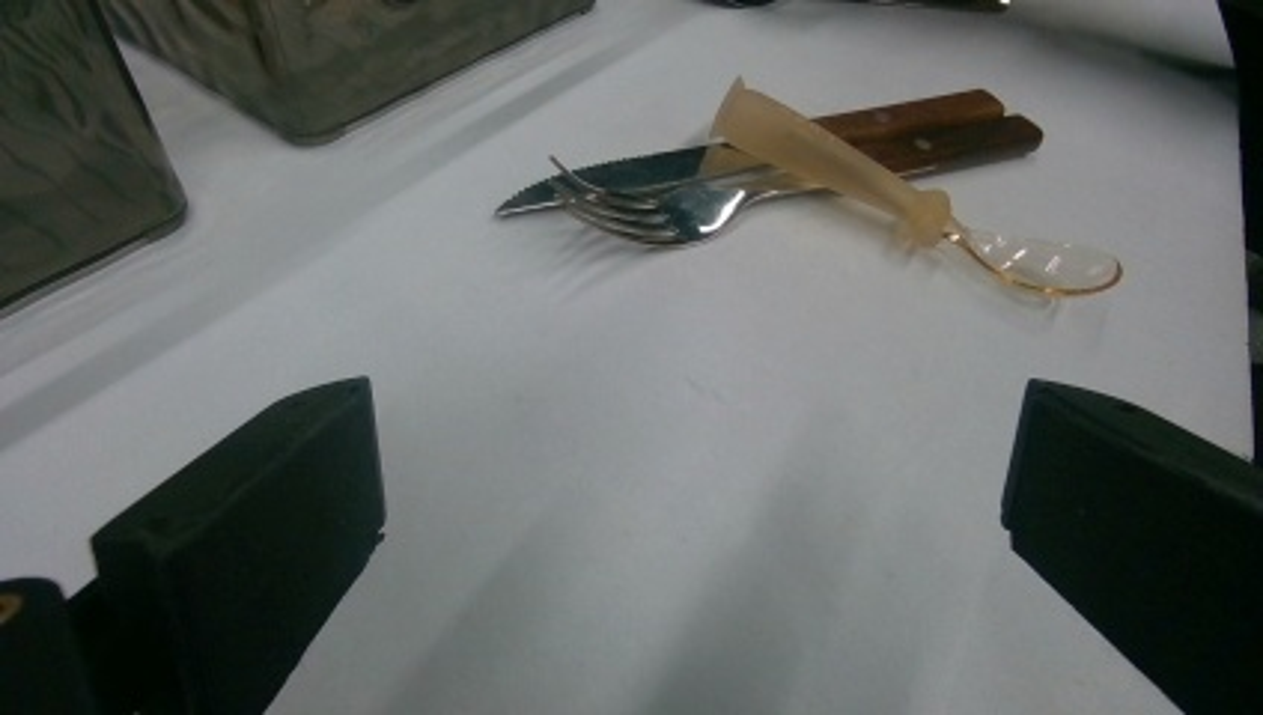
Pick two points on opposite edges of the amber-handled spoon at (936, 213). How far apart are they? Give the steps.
Physical size: about 13.0 cm
Opposite edges: (719, 112), (1099, 289)
Size in pixels = sqrt((1099 - 719)^2 + (289 - 112)^2) = 419 px
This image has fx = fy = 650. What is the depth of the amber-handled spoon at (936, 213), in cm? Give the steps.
Depth = focal length * physical size / size in pixels = 650 * 13.0 / 419 = 20.2 cm
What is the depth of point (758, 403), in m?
0.159
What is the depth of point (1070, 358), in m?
0.184
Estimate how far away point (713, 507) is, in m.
0.140
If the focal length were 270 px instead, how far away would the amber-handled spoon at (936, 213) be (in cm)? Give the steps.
Depth = focal length * physical size / size in pixels = 270 * 13.0 / 419 = 8.4 cm
